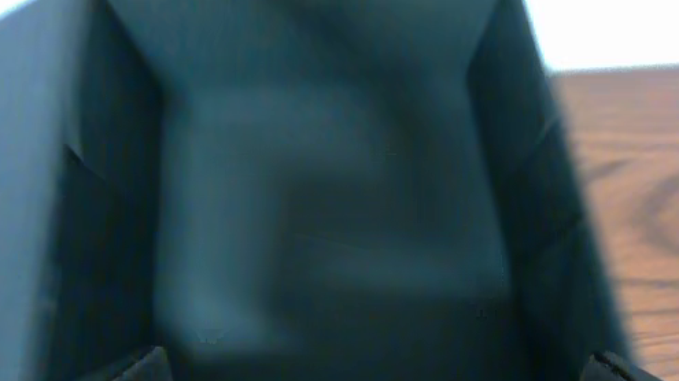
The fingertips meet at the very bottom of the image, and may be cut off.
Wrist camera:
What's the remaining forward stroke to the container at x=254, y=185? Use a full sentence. Moving straight along its axis, the tool tip reaches the level of the container at x=254, y=185 after 0.151 m.
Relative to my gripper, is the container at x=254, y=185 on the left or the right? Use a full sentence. To grasp the container at x=254, y=185, the jaws have to slide left.
